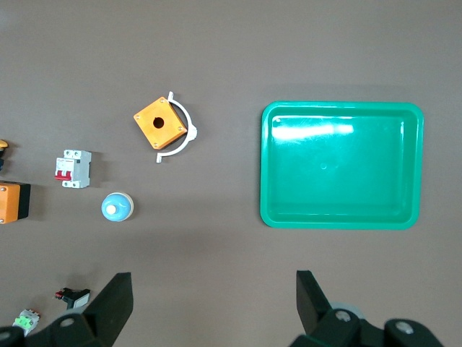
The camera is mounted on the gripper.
<question>Edge to edge, how wide is the green tray located at <342, 162>?</question>
<answer>The green tray located at <342, 162> is approximately 33.3 centimetres in width.</answer>
<question>Estimate the camera's range to the green tray located at <342, 162>.</question>
<answer>The camera sees the green tray located at <342, 162> at a depth of 60.2 centimetres.</answer>
